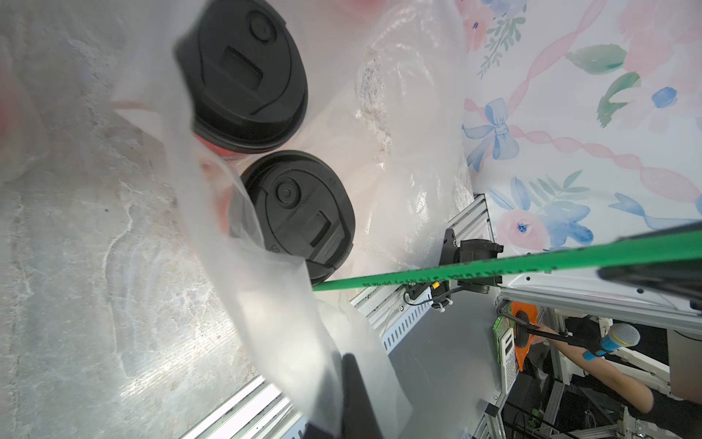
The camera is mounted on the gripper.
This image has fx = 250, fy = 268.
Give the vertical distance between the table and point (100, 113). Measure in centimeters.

0.0 cm

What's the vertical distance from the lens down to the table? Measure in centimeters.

31.9 cm

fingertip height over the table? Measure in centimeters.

24.2 cm

